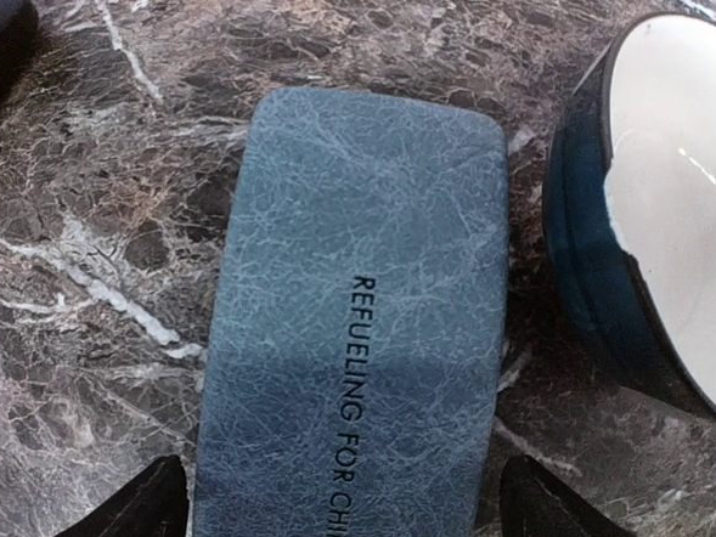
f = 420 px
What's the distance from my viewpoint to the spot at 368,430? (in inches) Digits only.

3.3

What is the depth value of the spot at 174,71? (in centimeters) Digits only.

13.7

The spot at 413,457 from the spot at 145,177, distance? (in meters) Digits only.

0.121

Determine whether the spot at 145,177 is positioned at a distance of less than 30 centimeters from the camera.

yes

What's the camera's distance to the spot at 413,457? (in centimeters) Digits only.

8.3

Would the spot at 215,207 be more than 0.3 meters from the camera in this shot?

no

